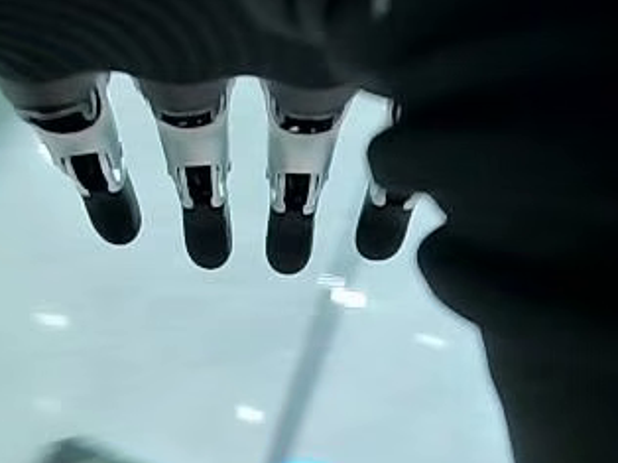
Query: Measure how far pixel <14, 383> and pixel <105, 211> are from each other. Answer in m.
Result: Around 0.168m.
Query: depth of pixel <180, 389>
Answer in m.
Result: Around 0.322m.
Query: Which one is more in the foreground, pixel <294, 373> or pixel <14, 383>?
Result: The nearer one is pixel <14, 383>.
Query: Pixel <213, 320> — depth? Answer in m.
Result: Maybe 0.359m.
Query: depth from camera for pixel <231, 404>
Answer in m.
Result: Maybe 0.327m.
